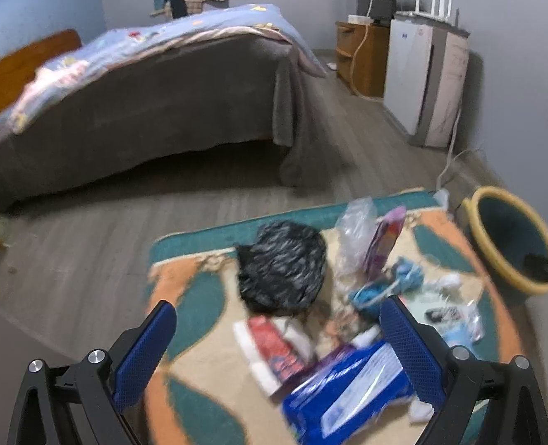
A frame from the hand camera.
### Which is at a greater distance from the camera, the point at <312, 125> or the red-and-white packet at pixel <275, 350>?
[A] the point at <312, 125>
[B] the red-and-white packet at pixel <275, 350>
A

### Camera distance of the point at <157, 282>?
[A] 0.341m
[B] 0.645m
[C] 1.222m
A

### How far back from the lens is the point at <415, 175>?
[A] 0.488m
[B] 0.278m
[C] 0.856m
C

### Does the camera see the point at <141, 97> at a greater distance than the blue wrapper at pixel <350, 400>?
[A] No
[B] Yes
B

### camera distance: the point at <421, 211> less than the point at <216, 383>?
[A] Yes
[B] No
B

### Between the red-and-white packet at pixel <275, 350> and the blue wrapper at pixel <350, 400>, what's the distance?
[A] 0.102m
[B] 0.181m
A

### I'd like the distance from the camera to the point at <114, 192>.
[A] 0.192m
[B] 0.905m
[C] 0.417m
B

